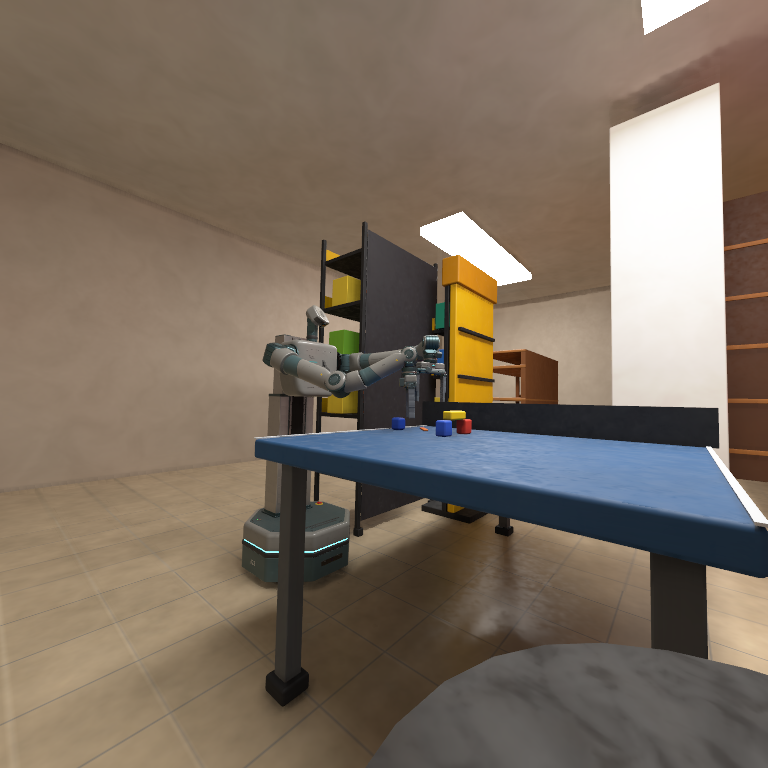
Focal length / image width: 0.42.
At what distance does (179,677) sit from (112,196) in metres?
4.619

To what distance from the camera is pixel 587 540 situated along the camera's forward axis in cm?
232.4

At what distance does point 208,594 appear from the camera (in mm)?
1592

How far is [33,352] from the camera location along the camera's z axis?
3.296m

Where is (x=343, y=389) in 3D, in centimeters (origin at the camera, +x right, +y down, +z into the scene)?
(-17.6, 2.4, 149.9)

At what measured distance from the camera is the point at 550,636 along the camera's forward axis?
135.6 centimetres

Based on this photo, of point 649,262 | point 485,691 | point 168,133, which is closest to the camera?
point 485,691

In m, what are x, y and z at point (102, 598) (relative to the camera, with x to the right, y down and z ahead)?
(-1.256, 0.957, 1.543)

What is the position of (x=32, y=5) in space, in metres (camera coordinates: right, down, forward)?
(-2.063, -2.222, 2.029)

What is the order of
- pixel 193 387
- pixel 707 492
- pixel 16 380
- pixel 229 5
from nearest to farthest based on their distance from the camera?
pixel 707 492 < pixel 229 5 < pixel 16 380 < pixel 193 387

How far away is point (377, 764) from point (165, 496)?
365.5 cm

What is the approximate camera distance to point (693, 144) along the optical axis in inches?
89.91

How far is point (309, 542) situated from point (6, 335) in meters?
3.646

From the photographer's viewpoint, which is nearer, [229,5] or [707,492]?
[707,492]

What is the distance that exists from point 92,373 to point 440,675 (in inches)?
166.16

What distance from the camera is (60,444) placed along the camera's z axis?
3.430 metres

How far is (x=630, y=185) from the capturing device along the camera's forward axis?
249.9cm

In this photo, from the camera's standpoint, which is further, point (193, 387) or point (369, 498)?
point (193, 387)

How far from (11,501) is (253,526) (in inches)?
106.50

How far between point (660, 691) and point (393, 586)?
1698 mm

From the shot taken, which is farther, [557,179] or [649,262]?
[557,179]

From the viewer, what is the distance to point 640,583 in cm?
177.6

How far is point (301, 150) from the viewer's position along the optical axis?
316.7cm
